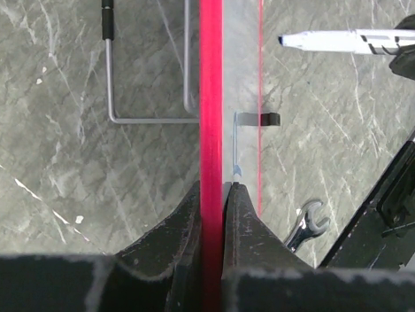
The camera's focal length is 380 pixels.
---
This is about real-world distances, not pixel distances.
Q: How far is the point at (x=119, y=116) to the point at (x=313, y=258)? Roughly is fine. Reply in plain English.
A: I get 29 centimetres.
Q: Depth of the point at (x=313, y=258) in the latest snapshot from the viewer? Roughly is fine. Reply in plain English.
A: Estimated at 46 centimetres.
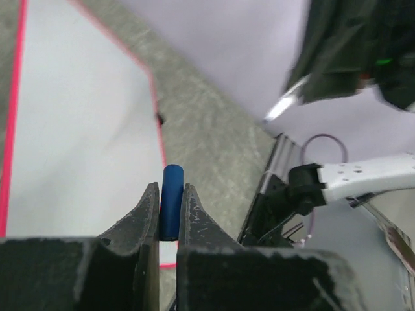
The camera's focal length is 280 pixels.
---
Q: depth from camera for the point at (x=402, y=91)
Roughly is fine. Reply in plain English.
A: Estimated at 35 centimetres.
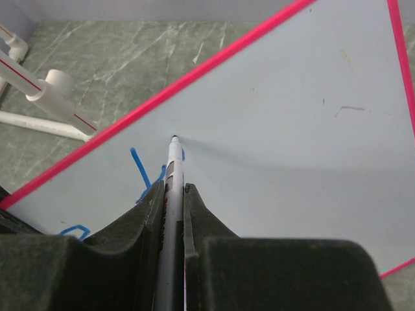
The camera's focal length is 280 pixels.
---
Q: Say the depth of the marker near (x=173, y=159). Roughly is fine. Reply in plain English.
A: The depth is 16 centimetres.
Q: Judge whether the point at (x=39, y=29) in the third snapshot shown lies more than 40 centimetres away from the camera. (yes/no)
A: yes
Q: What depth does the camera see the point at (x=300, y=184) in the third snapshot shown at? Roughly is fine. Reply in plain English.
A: The depth is 24 centimetres.
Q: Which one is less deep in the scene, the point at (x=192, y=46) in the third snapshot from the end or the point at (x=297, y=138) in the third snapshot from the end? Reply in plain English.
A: Going with the point at (x=192, y=46) in the third snapshot from the end.
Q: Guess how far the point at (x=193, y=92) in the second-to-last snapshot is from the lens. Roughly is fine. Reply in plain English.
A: Somewhere near 75 centimetres.
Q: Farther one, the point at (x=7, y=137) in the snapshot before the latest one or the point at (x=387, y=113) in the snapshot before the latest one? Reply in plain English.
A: The point at (x=387, y=113) in the snapshot before the latest one, by depth.
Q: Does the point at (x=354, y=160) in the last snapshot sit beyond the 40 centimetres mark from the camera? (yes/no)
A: no
